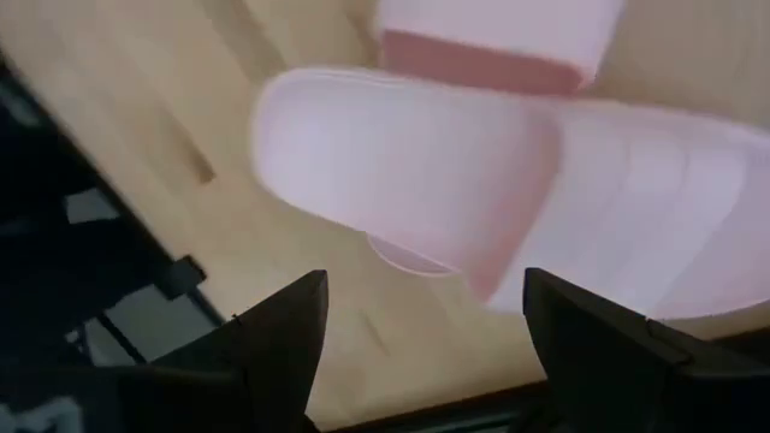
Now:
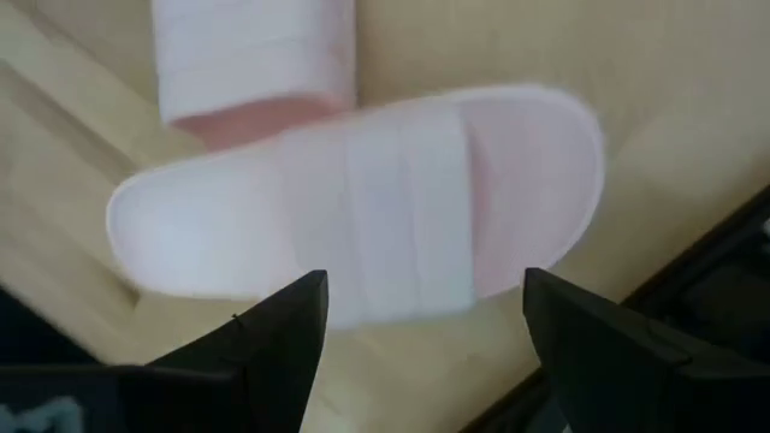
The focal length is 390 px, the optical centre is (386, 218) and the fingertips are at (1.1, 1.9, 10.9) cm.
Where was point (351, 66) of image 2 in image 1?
[602, 53]
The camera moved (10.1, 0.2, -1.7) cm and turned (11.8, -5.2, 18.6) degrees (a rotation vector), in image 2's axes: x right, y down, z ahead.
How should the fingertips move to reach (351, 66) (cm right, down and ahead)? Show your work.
In image 1: (602, 53)
Lens distortion: small
Corrected for the turn = (602, 53) rotated by (-11.8, 5.2, -18.6) degrees = (580, 72)
Disparity in x = 580 − 351 = 229 px
Pixels from centre = 580 − 386 = 194 px
Depth = (focal length × move right − pixels from centre × move ahead) ÷ disparity = (390 × 10.1 − 194 × (-1.7)) ÷ 229 = (3939 − (-329.8)) ÷ 229 = 4268.8 ÷ 229 = 18.6 cm
Right of the camera = (x − centre x) × depth ÷ focal length = (351 − 386) × 18.6 ÷ 390 = -1.7 cm
Down from the camera = (y − centre y) × depth ÷ focal length = (66 − 218) × 18.6 ÷ 390 = -7.2 cm
Offset = (right, down, depth) − fingertips = (-1.7, -7.2, 18.6) − (1.1, 1.9, 10.9) = (-2.8, -9.1, 7.7) cm
Is that point where the fingertips would close? no
